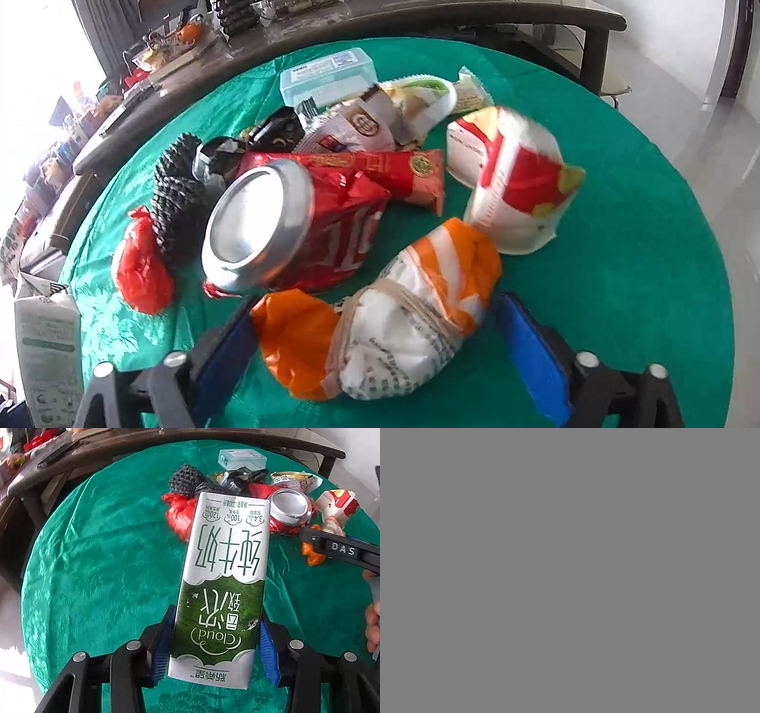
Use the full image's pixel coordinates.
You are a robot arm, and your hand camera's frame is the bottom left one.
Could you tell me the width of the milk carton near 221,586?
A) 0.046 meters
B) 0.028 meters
A
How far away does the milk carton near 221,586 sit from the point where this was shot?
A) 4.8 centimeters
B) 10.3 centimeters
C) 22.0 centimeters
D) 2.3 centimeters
B
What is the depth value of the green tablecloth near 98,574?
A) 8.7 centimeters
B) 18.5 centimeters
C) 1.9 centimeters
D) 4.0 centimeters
B
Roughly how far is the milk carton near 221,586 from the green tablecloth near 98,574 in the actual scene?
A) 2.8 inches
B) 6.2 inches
B
